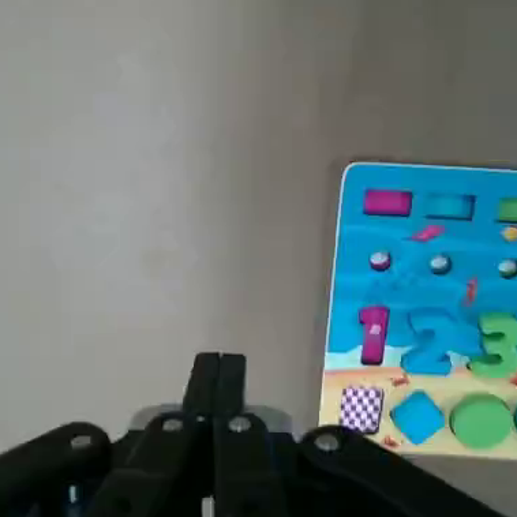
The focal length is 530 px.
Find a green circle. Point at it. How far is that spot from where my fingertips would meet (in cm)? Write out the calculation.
Where the fingertips would meet: at (222, 382), depth: about 15.6 cm
Green circle: at (483, 424), depth: about 31.0 cm
Ahead = object depth - fingertip depth = 31.0 - 15.6 = 15.4 cm
Right of the fingertips: about 14.6 cm
Down from the fingertips: about 7.6 cm
Distance = sqrt(ahead^2 + right^2 + down^2) = sqrt(15.4^2 + 14.6^2 + 7.6^2) = 22.5 cm
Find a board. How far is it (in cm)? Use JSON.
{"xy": [508, 311], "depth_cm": 29.3}
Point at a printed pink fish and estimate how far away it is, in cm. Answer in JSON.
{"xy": [431, 231], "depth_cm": 28.3}
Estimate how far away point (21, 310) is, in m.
0.31
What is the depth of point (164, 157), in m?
0.28
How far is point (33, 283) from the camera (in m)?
0.30
